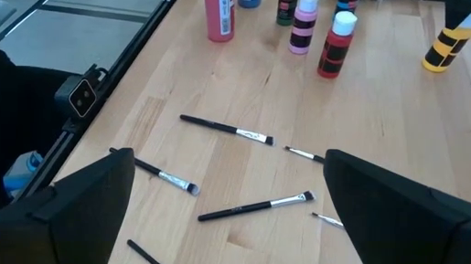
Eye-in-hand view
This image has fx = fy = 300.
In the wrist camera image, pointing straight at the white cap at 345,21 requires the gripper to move up.
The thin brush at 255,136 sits 12 in from the gripper's fingertips.
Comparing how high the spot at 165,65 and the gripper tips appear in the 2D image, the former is higher.
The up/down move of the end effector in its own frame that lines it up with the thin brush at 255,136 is 5 in down.
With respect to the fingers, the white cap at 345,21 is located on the right.
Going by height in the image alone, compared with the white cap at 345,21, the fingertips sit lower.
